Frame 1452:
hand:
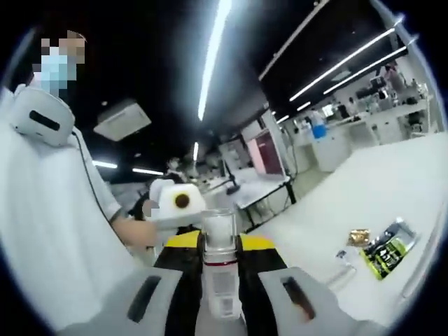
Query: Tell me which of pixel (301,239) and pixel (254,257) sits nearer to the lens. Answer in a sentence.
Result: Between pixel (254,257) and pixel (301,239), the nearer to the camera turns out to be pixel (254,257).
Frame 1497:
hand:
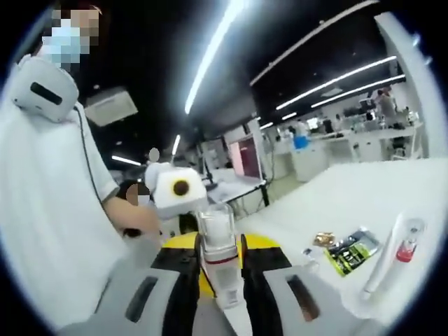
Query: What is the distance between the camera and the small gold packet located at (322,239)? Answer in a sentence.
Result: The depth of the small gold packet located at (322,239) is 0.326 m.
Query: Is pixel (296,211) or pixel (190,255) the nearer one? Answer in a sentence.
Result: Of pixel (296,211) and pixel (190,255), the camera is closer to pixel (190,255).
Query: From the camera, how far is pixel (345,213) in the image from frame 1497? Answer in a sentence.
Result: The distance from the camera to pixel (345,213) in the image from frame 1497 is 0.377 m.
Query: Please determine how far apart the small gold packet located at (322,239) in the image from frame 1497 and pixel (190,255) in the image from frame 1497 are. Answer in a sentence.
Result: The small gold packet located at (322,239) in the image from frame 1497 and pixel (190,255) in the image from frame 1497 are 0.435 m apart.
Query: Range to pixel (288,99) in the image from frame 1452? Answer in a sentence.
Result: Seen from the camera, pixel (288,99) in the image from frame 1452 lies at a depth of 4.538 m.
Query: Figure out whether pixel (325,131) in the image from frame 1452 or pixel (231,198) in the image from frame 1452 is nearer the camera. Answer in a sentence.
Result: From the camera's viewpoint, the closer of pixel (231,198) in the image from frame 1452 and pixel (325,131) in the image from frame 1452 is pixel (231,198) in the image from frame 1452.
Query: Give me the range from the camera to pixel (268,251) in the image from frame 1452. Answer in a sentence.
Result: The camera sees pixel (268,251) in the image from frame 1452 at a depth of 0.078 m.
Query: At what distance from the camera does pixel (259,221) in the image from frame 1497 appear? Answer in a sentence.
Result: The distance between the lens and pixel (259,221) in the image from frame 1497 is 0.612 m.
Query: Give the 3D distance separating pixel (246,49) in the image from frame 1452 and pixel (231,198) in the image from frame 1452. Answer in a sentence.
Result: Measured in 3D, the distance from pixel (246,49) in the image from frame 1452 to pixel (231,198) in the image from frame 1452 is 2.901 m.
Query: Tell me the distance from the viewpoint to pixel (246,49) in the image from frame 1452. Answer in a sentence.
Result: The distance from the camera to pixel (246,49) in the image from frame 1452 comes out to 2.199 m.
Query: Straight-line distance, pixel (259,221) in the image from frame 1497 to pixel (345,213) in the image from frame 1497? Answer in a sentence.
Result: Measured point to point, pixel (259,221) in the image from frame 1497 and pixel (345,213) in the image from frame 1497 are 0.372 m apart.
